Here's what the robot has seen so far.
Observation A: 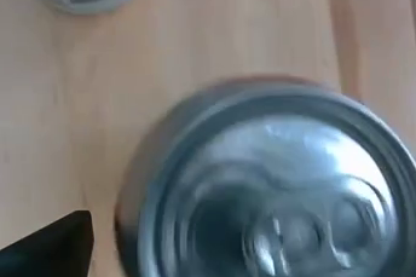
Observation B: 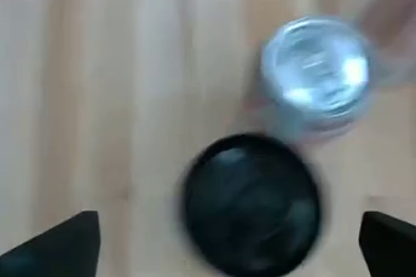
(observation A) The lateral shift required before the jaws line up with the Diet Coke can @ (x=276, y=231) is 2 mm right.
